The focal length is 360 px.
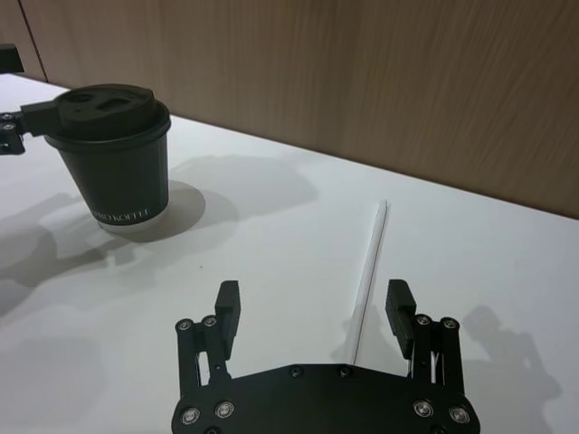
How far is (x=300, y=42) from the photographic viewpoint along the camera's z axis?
38.5cm

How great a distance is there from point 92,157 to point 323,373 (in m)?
0.225

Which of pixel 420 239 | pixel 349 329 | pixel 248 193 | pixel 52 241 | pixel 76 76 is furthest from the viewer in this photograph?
pixel 76 76

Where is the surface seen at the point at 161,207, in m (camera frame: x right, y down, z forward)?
(-0.115, -0.008, 0.319)

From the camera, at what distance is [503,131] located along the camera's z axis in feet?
1.165

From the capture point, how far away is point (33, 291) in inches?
10.10

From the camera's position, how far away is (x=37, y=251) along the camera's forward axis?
28.7cm

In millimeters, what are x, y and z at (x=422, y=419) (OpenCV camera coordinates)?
(36, 56, 97)

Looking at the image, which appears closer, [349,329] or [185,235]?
[349,329]

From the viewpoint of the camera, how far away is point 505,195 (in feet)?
1.291

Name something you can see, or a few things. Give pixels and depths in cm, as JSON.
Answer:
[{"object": "straw", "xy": [370, 262], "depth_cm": 30.8}]

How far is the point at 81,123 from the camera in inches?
9.54

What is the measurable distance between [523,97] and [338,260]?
0.233 meters

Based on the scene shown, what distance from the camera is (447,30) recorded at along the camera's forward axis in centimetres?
32.5

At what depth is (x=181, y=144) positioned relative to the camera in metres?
0.447

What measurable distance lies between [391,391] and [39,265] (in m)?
0.283

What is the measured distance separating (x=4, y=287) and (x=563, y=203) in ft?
1.684

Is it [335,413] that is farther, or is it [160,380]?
[160,380]
